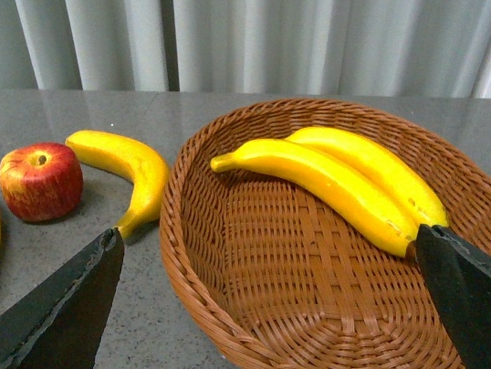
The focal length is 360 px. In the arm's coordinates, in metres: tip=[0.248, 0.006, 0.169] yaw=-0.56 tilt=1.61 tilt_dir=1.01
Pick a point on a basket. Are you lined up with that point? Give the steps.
Basket: pixel (287, 289)
Where the gripper would land if it went straight down: below the image
Offset right in the image ≈ 0.031 m
Offset up in the image ≈ 0.110 m
Image right, in the arm's axes = (cos(yaw), sin(yaw)) = (cos(-0.56), sin(-0.56)) = (0.847, -0.531)
Image up, in the arm's axes = (-sin(yaw), cos(yaw)) = (0.531, 0.847)
Move = offset right * image right + offset up * image up = 0.031 * (0.847, -0.531) + 0.110 * (0.531, 0.847) = (0.085, 0.077) m
New position = tip + move = (0.248, 0.006) + (0.085, 0.077) = (0.333, 0.083) m
Distance to move = sqrt(0.085^2 + 0.077^2) = 0.115 m
Lined up (within 0.02 m)? 0.115 >= 0.02, so no
